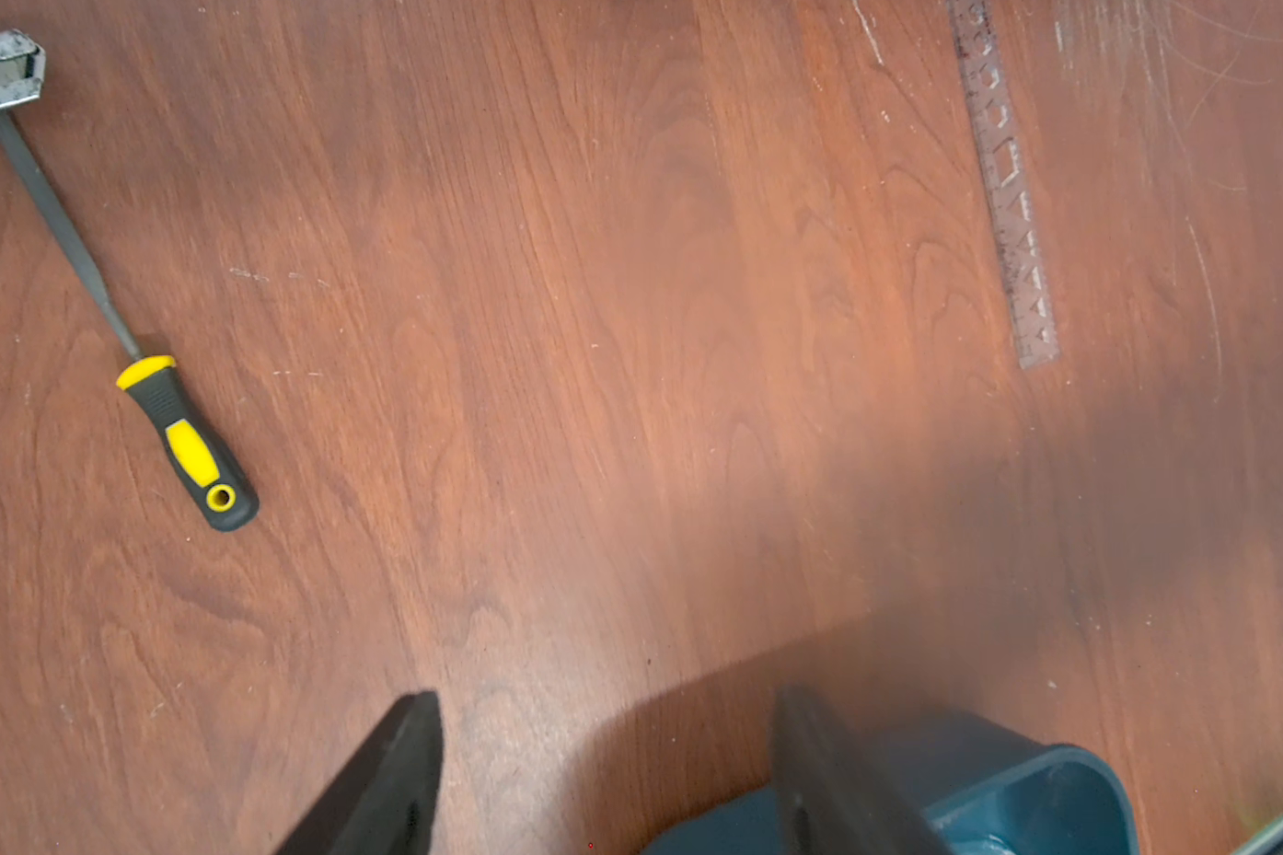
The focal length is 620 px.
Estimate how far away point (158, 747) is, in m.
0.219
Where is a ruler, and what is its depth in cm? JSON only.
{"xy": [966, 0], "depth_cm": 34.5}
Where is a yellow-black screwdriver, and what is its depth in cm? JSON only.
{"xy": [205, 464], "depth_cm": 21.2}
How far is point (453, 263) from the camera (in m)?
0.255
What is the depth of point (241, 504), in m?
0.216
